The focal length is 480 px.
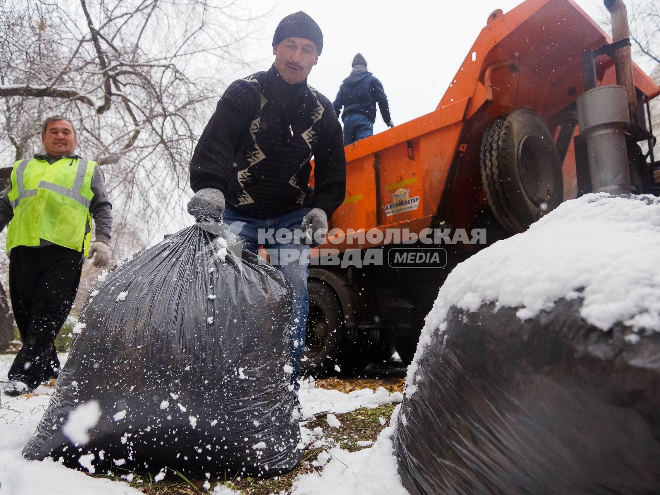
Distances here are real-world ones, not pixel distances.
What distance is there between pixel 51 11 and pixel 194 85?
1.61 metres

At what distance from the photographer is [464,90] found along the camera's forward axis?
278 centimetres

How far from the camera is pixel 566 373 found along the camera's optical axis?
720 mm

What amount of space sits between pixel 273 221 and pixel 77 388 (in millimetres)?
1130

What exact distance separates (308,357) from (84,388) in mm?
2382

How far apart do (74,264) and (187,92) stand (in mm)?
3491

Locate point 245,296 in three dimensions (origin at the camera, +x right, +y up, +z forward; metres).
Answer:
(-0.27, -0.15, 1.50)

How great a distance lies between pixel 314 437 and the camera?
1.88 meters

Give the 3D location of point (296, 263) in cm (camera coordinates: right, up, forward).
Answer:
(-15, -7, 217)

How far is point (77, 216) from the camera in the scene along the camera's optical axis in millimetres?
3063

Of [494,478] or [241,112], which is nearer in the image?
[494,478]

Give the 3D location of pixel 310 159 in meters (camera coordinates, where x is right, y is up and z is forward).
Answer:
(-0.10, 0.43, 2.34)

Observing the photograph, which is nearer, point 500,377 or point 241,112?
point 500,377

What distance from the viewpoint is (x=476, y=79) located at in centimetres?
272

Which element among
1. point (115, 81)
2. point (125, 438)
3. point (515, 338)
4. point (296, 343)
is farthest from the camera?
point (115, 81)

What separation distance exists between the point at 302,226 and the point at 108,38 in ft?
16.3

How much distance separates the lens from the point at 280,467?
4.74ft

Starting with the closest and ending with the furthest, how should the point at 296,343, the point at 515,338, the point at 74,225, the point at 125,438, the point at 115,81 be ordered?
the point at 515,338 < the point at 125,438 < the point at 296,343 < the point at 74,225 < the point at 115,81

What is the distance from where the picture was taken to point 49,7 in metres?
4.58

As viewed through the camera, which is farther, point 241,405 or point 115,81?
point 115,81

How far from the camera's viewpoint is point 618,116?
2587mm

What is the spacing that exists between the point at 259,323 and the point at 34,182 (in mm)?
2380

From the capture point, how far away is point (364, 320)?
351 cm
